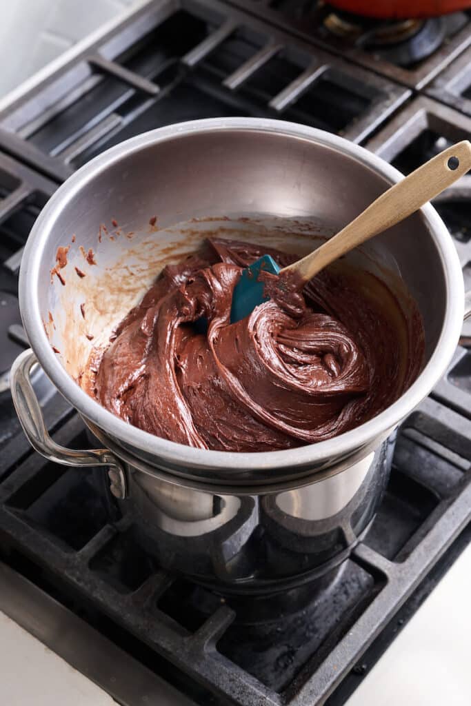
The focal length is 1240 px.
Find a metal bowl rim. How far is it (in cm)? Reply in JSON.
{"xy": [224, 456], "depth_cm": 59.3}
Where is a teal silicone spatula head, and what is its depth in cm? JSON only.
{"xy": [252, 288], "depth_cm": 75.2}
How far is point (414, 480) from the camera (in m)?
0.773
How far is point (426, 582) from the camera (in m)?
0.738
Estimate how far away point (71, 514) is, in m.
0.772
